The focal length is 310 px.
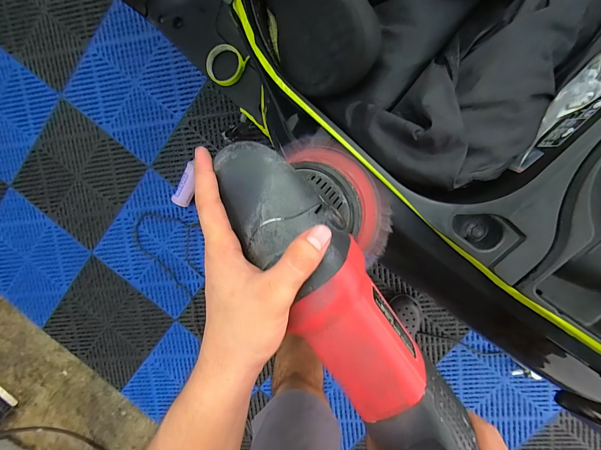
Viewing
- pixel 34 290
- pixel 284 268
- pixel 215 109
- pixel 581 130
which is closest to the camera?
pixel 284 268

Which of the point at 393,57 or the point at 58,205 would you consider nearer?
the point at 393,57

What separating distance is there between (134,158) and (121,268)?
394mm

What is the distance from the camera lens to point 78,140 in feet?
3.527

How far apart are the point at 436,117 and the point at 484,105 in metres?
0.047

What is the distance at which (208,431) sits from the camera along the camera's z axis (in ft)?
0.693

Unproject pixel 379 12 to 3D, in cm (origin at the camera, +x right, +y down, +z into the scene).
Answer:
(7.8, -21.3, 30.8)

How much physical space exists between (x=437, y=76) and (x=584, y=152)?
138 mm

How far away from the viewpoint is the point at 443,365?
3.405ft

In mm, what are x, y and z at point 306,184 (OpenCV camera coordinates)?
(4, -31, 237)

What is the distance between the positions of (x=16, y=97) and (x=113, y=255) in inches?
24.73

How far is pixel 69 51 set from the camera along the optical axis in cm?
102.5

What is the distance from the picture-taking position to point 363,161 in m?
0.312

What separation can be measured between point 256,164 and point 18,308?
1405 millimetres

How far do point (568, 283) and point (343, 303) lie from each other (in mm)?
259

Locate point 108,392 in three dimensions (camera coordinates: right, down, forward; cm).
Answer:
(-72.0, 63.1, 115.9)

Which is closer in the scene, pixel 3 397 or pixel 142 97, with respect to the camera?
pixel 142 97

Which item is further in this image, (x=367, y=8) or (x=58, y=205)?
(x=58, y=205)

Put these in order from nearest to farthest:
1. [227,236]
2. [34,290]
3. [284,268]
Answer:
1. [284,268]
2. [227,236]
3. [34,290]

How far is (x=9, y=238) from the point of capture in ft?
3.692

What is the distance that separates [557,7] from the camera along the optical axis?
26.2 cm

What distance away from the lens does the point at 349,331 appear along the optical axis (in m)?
0.216

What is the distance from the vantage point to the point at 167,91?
39.65 inches
